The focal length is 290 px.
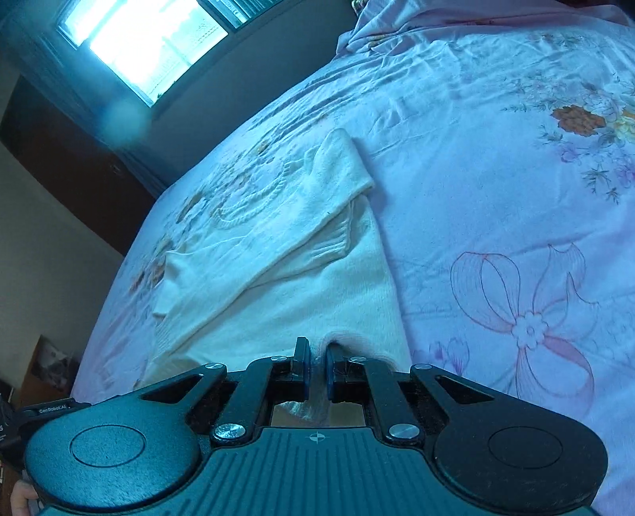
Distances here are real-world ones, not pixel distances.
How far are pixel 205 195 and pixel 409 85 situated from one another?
0.554 meters

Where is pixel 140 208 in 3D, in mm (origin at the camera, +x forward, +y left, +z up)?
(2091, 1444, 543)

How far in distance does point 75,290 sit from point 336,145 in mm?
2661

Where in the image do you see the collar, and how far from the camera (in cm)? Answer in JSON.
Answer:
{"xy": [254, 198], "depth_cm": 47.7}

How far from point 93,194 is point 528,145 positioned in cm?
281.0

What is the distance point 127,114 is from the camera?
159.5 centimetres

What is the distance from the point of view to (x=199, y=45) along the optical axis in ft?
4.833

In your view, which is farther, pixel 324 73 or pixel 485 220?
pixel 324 73

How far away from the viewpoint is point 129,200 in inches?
80.05

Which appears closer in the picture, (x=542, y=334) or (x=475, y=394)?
(x=475, y=394)

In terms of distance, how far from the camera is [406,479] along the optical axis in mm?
42

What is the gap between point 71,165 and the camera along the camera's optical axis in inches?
67.60

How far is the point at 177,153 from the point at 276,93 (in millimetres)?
827

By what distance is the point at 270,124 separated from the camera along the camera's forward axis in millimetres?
772

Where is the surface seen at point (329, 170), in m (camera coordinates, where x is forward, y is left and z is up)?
(0.345, -0.016, 0.126)

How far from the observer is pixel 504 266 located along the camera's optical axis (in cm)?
16.5

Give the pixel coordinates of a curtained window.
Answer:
(146, 43)

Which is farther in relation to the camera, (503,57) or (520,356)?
(503,57)

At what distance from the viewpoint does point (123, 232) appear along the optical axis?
7.450 ft
